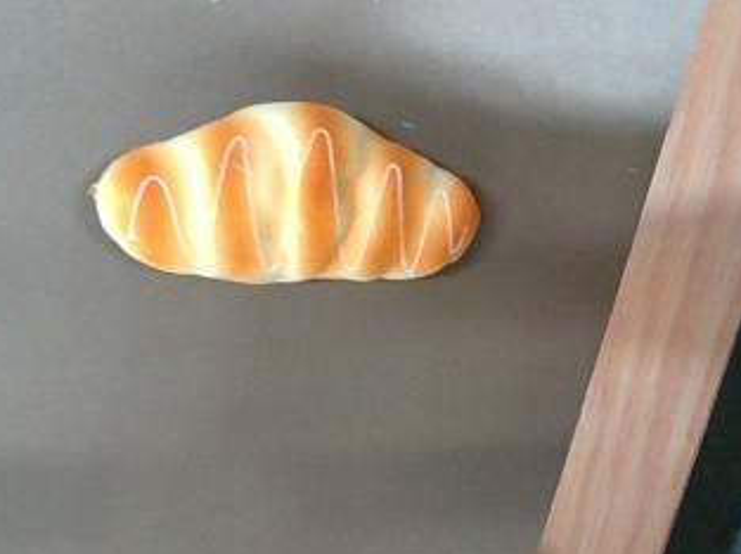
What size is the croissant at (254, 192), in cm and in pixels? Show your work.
True size: about 13.1 cm
Endpoints: (93, 192), (474, 192)
Size in pixels = 474 - 93 = 381 px
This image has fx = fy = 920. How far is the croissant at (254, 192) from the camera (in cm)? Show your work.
Distance = focal length * true size / size in pixels = 920 * 13.1 / 381 = 31.6 cm
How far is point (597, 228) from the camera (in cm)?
37.3
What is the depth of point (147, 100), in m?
0.315
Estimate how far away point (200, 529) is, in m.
0.360
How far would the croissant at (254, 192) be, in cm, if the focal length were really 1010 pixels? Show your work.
Distance = focal length * true size / size in pixels = 1010 * 13.1 / 381 = 34.7 cm
